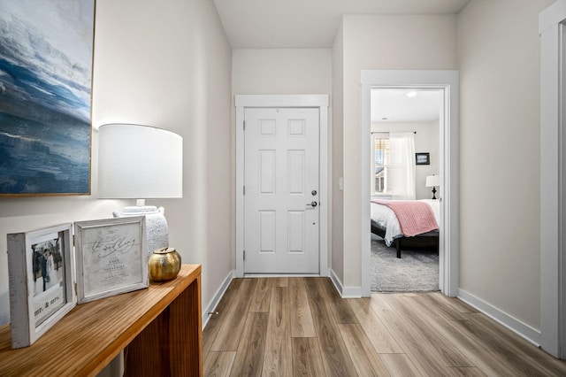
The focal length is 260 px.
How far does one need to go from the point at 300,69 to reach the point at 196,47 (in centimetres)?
152

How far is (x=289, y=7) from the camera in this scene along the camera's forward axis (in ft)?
8.01

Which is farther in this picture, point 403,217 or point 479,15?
point 403,217

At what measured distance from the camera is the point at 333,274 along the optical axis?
114 inches

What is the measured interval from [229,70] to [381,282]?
2991 millimetres

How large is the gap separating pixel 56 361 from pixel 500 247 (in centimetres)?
263

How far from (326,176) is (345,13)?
1670mm

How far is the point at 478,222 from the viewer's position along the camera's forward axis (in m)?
2.27

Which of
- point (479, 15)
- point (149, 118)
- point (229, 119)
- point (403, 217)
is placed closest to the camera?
point (149, 118)

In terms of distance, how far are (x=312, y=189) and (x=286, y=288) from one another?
45.6 inches

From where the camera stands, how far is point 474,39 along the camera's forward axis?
2.32m

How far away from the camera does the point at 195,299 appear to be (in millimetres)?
1077

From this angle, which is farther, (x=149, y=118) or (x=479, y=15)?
(x=479, y=15)

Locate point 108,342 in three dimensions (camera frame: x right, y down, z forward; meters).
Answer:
(-0.39, 0.35, 0.58)

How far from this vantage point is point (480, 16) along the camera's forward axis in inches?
88.0

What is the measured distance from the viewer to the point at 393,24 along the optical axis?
253 cm

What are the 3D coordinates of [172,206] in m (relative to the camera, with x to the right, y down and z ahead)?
(-0.65, 0.11, 1.54)

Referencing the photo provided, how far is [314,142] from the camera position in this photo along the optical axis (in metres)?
3.14

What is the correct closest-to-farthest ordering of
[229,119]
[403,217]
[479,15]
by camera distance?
[479,15]
[229,119]
[403,217]

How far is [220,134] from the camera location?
2.63m

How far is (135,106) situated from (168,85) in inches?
15.2

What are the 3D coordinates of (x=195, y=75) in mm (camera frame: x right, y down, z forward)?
(-649, -831, 1905)

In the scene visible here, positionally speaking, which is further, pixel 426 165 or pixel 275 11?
pixel 426 165
